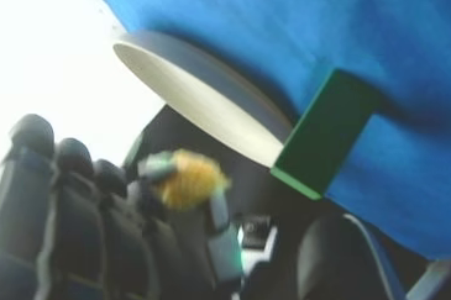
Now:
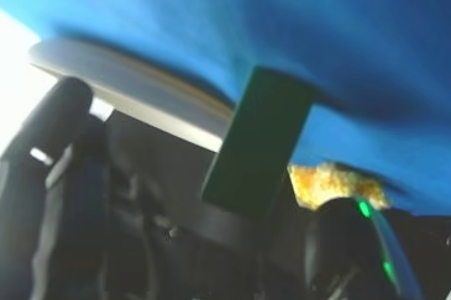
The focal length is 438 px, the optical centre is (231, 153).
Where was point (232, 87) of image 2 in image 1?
[301, 87]
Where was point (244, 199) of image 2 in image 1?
[310, 175]
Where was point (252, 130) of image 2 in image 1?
[326, 120]
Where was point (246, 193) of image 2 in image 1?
[313, 170]
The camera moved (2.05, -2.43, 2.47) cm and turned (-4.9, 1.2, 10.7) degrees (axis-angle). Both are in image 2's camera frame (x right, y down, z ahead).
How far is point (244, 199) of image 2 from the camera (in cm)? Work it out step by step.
In image 1: (310, 175)
Lens distortion: small
Corrected for the turn = (310, 175) rotated by (4.9, -1.2, -10.7) degrees = (300, 124)
Parallax in y = 124 − 199 = -75 px
Pixels from centre = 124 − 153 = -29 px
Depth = (focal length × move down − pixels from centre × move ahead) ÷ parallax = (438 × (-2.43) − (-29) × 2.47) ÷ (-75) = (-1064.34 − (-71.63)) ÷ (-75) = -992.71 ÷ (-75) = 13.2 cm
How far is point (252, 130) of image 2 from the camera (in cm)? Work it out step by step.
In image 1: (326, 120)
Lens distortion: small
Corrected for the turn = (326, 120) rotated by (4.9, -1.2, -10.7) degrees = (306, 66)
Parallax in y = 66 − 130 = -64 px
Pixels from centre = 66 − 153 = -87 px
Depth = (focal length × move down − pixels from centre × move ahead) ÷ parallax = (438 × (-2.43) − (-87) × 2.47) ÷ (-64) = (-1064.34 − (-214.89)) ÷ (-64) = -849.45 ÷ (-64) = 13.3 cm
